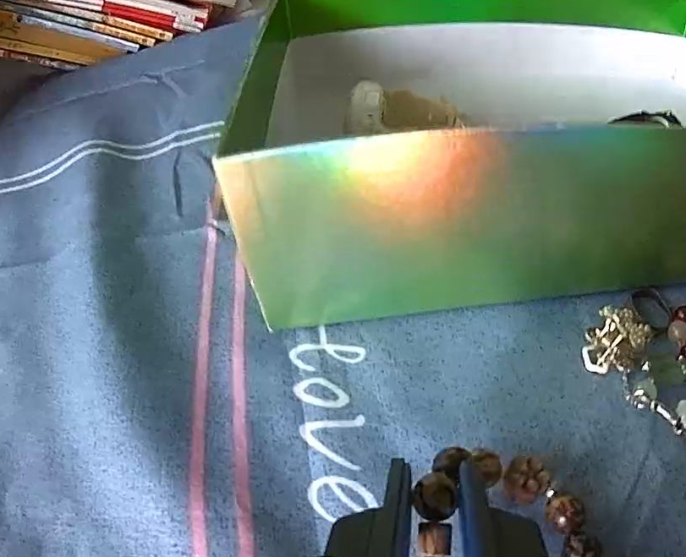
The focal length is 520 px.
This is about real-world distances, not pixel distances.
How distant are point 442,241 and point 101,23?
0.442 m

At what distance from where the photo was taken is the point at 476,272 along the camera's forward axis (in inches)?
6.56

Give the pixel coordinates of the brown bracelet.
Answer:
(520, 481)

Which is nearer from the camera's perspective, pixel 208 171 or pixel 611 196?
pixel 611 196

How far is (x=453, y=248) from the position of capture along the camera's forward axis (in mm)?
158

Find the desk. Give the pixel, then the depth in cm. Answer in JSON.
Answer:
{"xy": [51, 396], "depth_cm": 18.2}

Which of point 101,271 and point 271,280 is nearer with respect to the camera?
point 271,280

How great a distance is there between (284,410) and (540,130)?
0.114m

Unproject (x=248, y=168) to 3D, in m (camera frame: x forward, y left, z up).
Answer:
(0.135, 0.025, 0.029)

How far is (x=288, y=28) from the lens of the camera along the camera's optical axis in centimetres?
28.8

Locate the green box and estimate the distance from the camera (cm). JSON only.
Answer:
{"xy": [540, 226], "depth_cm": 15.2}

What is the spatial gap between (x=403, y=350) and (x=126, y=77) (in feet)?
1.235

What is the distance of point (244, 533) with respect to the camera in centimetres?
13.6

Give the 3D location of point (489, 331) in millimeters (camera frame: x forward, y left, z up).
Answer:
(175, -51, -18)

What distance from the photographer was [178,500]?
14.4 cm

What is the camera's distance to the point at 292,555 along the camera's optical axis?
0.130 meters

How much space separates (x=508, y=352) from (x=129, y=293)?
0.156 metres

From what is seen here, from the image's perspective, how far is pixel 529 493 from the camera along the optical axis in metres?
0.129

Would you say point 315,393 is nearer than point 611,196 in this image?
No

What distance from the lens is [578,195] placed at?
143mm
